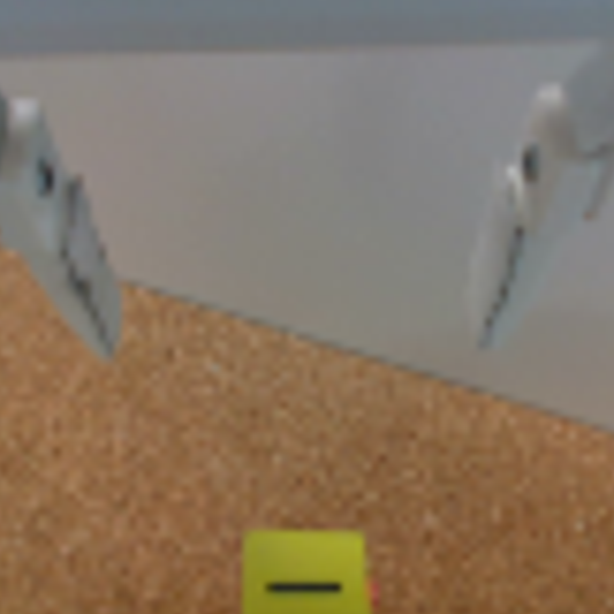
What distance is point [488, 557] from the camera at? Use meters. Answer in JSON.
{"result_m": 0.304}
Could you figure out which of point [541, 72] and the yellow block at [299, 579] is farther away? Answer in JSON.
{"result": "point [541, 72]"}
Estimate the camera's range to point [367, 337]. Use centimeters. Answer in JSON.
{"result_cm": 38.6}
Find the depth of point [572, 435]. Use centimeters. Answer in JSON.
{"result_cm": 35.1}
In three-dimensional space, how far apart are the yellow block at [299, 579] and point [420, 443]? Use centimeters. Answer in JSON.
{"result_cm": 13.3}
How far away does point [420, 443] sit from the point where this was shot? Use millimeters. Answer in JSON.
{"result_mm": 340}
